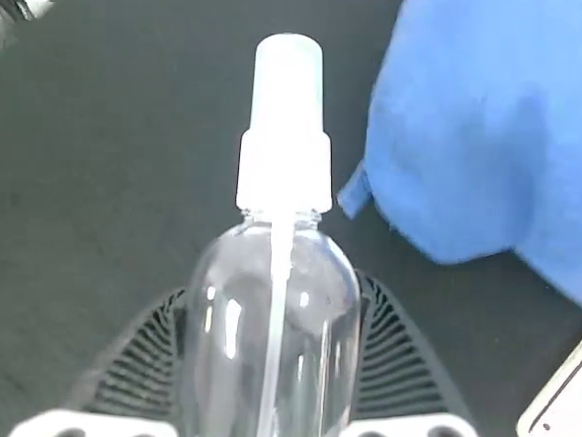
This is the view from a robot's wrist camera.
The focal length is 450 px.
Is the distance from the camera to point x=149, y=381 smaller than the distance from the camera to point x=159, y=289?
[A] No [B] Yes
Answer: B
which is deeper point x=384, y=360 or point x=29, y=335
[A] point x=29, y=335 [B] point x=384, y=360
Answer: A
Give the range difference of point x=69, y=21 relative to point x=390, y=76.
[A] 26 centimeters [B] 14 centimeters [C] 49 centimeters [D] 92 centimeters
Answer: B
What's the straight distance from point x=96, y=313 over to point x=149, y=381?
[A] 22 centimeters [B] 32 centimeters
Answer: A
